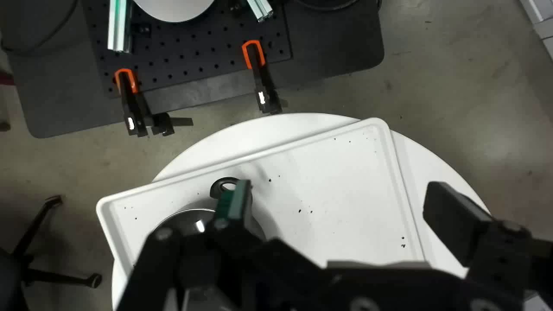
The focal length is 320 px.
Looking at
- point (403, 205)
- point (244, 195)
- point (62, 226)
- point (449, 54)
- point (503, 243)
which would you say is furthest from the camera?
point (62, 226)

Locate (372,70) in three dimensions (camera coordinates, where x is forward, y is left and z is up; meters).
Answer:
(1.357, -0.403, 0.368)

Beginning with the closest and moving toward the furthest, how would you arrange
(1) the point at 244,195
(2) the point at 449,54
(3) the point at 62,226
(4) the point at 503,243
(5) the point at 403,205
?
(4) the point at 503,243 < (1) the point at 244,195 < (5) the point at 403,205 < (2) the point at 449,54 < (3) the point at 62,226

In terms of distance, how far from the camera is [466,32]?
130.5cm

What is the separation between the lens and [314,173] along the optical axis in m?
0.67

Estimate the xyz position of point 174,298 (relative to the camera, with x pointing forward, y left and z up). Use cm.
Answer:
(8.6, 2.8, -3.8)

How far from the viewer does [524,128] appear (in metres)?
1.34

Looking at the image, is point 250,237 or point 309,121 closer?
point 250,237

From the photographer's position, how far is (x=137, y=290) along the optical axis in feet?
0.27

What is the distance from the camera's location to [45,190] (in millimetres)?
1615

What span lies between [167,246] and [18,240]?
2095 millimetres

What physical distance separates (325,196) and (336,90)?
2.659ft

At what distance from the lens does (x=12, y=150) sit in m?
1.60

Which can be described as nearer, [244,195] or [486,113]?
[244,195]

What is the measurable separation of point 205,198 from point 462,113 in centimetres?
117.8

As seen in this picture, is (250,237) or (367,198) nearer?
(250,237)

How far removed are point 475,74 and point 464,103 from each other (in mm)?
126

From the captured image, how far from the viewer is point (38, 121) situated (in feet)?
1.83

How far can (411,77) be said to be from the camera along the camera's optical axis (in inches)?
53.02

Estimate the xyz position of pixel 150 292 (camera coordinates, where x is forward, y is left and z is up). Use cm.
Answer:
(8.3, 3.3, -3.5)

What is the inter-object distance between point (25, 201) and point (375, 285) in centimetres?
204.4

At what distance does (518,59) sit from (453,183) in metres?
1.01

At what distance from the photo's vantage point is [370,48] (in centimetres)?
48.2
